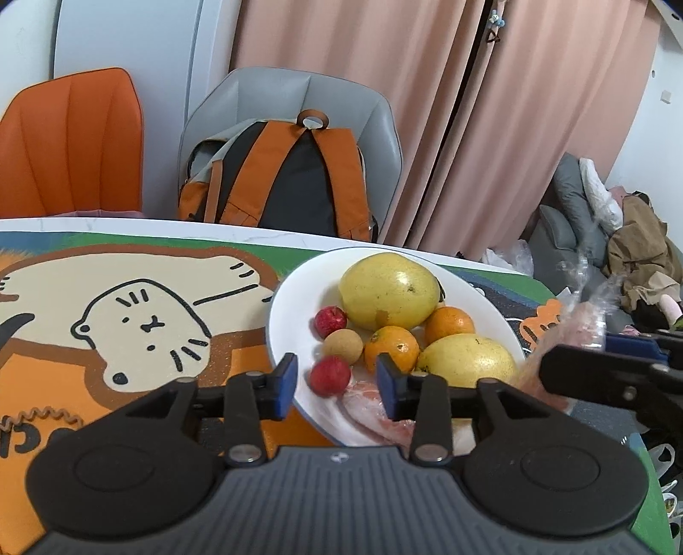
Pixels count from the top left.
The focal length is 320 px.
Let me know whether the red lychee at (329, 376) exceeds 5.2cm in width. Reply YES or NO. NO
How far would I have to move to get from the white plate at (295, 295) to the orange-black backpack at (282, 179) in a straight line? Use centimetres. approx. 36.7cm
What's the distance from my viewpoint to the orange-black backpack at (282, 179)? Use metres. approx. 0.537m
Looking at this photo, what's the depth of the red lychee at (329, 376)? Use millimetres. approx. 182mm
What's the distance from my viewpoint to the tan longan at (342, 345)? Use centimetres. approx. 21.6cm
